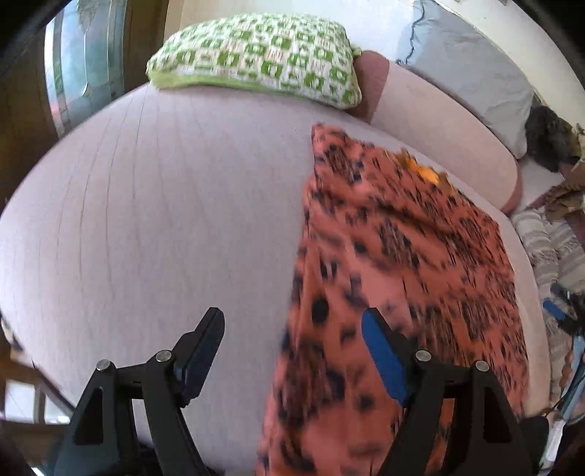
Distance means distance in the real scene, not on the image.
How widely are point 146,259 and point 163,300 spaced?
0.141 feet

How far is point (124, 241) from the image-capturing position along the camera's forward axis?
164 millimetres

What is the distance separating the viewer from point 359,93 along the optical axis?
44.3cm

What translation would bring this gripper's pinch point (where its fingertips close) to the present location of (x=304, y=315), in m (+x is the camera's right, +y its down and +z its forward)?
(0.010, 0.016, 0.037)

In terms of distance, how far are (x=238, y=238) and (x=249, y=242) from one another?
1.2cm

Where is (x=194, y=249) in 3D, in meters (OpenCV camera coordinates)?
(-0.085, 0.000, 0.182)

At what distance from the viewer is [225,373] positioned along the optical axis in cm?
13.6

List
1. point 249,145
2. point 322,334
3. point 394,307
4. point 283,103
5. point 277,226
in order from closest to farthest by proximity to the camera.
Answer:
point 322,334 → point 394,307 → point 277,226 → point 249,145 → point 283,103

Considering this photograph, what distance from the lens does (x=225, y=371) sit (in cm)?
13.6

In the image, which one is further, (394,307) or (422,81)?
(422,81)

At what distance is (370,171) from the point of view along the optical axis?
30.7cm

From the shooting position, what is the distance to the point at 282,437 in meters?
0.11

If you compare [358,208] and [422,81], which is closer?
[358,208]

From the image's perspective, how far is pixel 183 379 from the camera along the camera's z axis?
0.06 metres

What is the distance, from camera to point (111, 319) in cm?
12.6

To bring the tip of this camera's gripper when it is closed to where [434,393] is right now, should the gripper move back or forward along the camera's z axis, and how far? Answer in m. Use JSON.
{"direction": "back", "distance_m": 0.081}

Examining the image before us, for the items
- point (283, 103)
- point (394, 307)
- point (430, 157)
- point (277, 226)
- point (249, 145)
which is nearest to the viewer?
point (394, 307)

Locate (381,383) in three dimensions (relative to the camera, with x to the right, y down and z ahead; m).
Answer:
(0.075, 0.111, 0.151)

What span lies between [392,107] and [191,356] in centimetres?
71.4

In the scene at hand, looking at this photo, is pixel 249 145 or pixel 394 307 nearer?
pixel 394 307

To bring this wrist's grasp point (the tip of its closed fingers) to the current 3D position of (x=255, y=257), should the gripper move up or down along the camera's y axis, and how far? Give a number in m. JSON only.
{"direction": "up", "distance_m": 0.028}

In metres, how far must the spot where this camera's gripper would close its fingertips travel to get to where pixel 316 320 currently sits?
0.05

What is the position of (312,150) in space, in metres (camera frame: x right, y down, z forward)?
(0.033, -0.160, 0.334)

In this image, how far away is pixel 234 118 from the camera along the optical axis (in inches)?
13.39

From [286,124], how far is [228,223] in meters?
0.27

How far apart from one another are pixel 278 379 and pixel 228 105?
18.17 inches

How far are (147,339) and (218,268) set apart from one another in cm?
8.3
